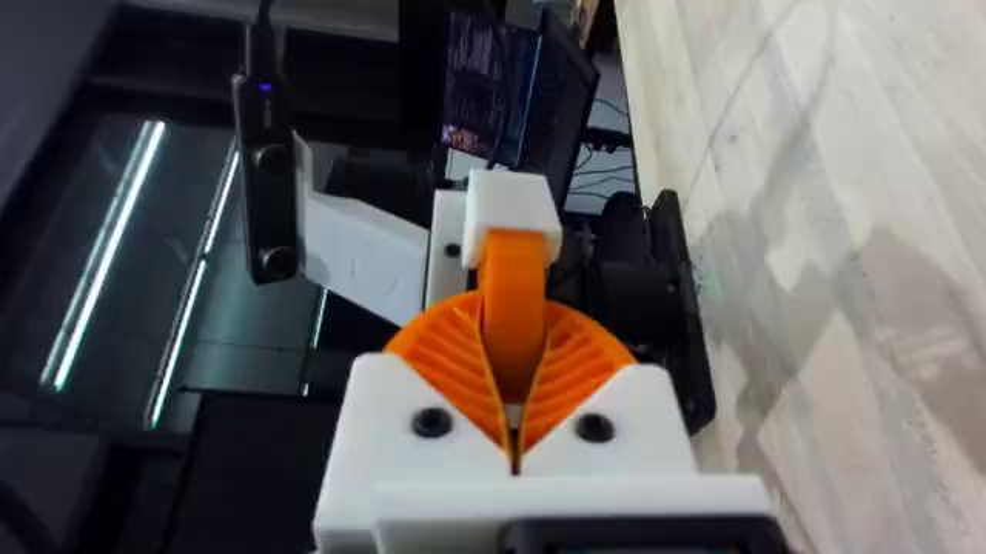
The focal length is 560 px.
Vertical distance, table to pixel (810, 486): 0.0 inches.
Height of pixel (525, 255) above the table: 6.7 inches.
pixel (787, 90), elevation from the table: 0.0 inches.
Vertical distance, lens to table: 7.4 inches.
